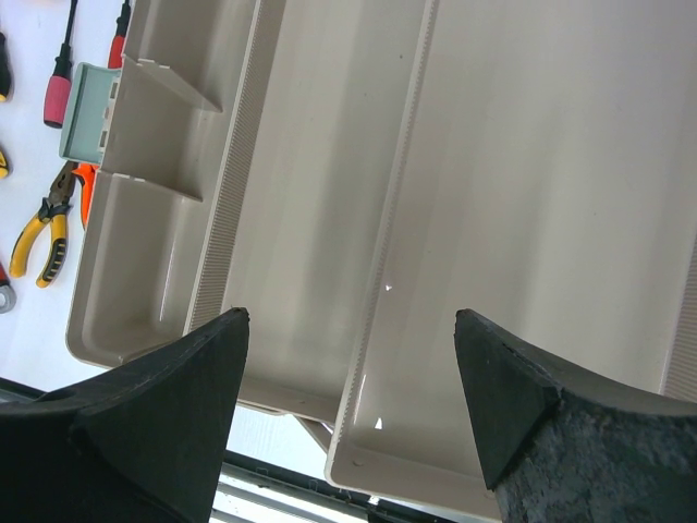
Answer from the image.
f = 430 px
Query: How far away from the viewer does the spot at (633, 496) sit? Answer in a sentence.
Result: The distance between the lens and the spot at (633, 496) is 58 mm.
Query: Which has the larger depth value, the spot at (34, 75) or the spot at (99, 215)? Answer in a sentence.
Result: Between the spot at (34, 75) and the spot at (99, 215), the greater distance from the camera belongs to the spot at (34, 75).
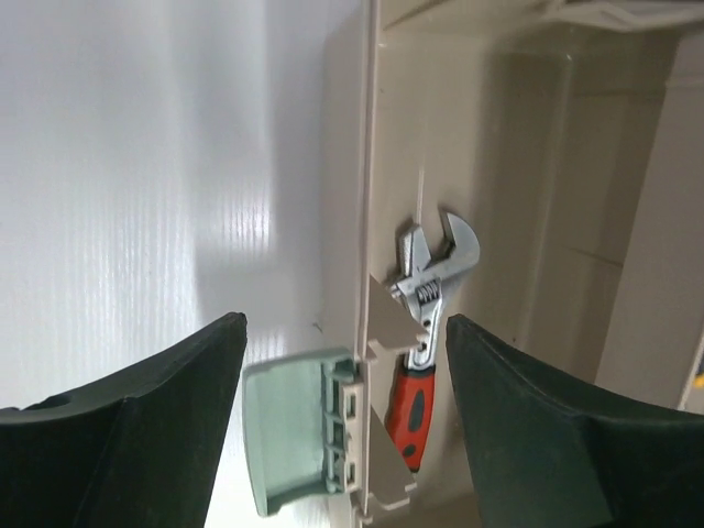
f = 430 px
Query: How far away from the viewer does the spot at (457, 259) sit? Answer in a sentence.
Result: The distance between the lens and the spot at (457, 259) is 312 mm.
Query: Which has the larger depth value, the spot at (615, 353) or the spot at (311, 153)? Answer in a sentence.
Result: Between the spot at (615, 353) and the spot at (311, 153), the greater distance from the camera belongs to the spot at (311, 153).
